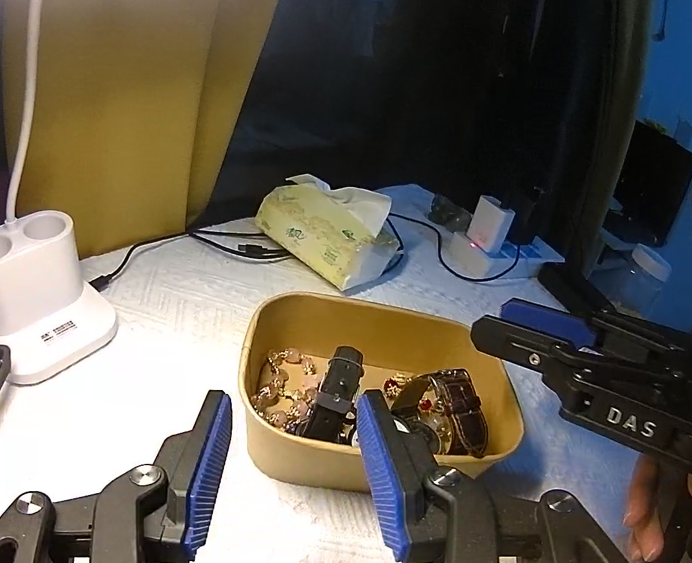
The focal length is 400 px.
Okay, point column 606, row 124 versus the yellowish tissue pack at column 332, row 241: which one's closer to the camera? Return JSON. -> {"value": "yellowish tissue pack at column 332, row 241"}
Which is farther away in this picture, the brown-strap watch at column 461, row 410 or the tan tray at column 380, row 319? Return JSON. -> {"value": "tan tray"}
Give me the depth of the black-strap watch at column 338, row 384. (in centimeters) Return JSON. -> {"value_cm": 17.7}
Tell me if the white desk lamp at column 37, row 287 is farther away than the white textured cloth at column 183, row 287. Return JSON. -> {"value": false}
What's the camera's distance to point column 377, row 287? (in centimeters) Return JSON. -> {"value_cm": 39.1}
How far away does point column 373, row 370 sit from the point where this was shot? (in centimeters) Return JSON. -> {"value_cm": 28.5}
